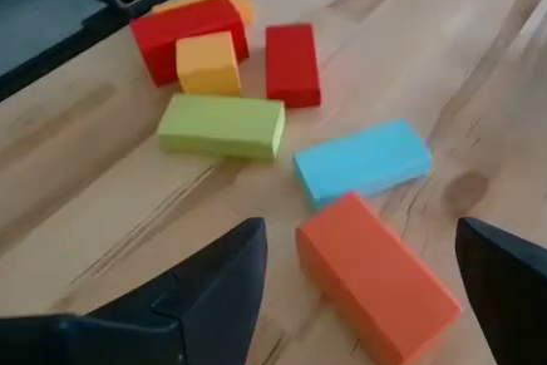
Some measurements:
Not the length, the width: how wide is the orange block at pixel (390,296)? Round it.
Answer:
Looks like 4 cm.
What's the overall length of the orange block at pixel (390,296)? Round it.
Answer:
It comes to about 6 cm.
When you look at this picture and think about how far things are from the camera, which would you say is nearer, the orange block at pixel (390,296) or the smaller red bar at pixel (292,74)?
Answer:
The orange block sits closer.
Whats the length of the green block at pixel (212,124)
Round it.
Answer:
It's about 6 cm long.
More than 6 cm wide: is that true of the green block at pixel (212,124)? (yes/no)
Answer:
no
